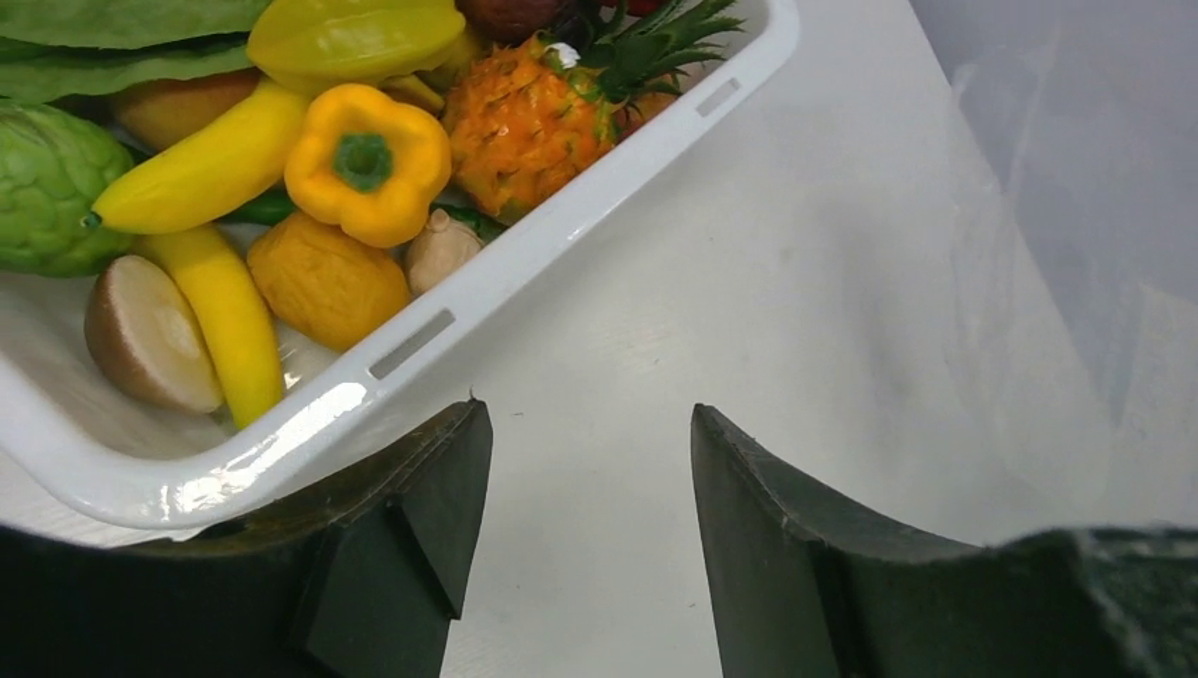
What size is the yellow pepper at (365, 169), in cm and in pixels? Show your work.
True size ≈ 6.3 cm
Opposite edges: (338, 225), (399, 104)
Apparent size = sqrt((399 - 338)^2 + (225 - 104)^2) = 136 px
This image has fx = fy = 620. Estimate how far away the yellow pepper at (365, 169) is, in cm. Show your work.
Distance = focal length * true size / apparent size = 620 * 6.3 / 136 = 28.7 cm
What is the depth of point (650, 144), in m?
0.297
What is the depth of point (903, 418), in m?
0.516
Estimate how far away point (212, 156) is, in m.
0.268
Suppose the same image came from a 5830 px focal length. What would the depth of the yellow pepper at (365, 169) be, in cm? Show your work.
Distance = focal length * true size / apparent size = 5830 * 6.3 / 136 = 270.1 cm
